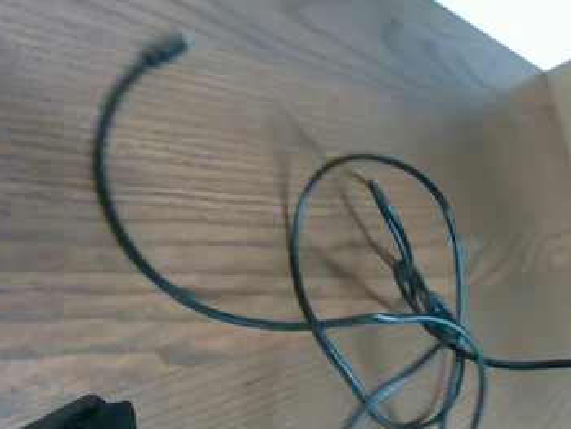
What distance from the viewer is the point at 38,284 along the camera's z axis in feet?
0.79

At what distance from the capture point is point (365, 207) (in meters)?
0.42

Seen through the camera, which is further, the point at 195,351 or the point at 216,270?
the point at 216,270

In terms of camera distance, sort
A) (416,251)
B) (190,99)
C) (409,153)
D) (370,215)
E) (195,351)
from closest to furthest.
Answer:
1. (195,351)
2. (190,99)
3. (370,215)
4. (416,251)
5. (409,153)

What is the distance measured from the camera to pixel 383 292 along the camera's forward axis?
1.309ft

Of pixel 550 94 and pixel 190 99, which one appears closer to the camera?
pixel 190 99

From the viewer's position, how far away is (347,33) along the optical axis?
0.48 meters

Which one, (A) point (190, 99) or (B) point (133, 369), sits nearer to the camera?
(B) point (133, 369)

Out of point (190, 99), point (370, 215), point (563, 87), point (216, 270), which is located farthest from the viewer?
point (563, 87)

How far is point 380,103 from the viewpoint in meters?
0.48

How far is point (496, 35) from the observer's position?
76.7 cm

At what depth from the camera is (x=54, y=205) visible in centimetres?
25.6

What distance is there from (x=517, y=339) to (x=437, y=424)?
19.3cm

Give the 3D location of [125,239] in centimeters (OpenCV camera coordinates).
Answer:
(-7.5, 1.3, 27.3)

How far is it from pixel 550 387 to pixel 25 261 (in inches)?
21.54

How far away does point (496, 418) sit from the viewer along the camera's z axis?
0.46 meters

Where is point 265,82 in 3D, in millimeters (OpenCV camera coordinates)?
(-12, -91, 380)

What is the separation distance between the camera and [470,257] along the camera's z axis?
512 mm

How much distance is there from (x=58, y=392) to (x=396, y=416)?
0.23 m

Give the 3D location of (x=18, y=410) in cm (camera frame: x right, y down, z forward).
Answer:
(-10.1, 7.6, 22.1)

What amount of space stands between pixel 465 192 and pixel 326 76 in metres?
0.22

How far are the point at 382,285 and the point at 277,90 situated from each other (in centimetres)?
16.2

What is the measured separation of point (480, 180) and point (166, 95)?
39.3 centimetres
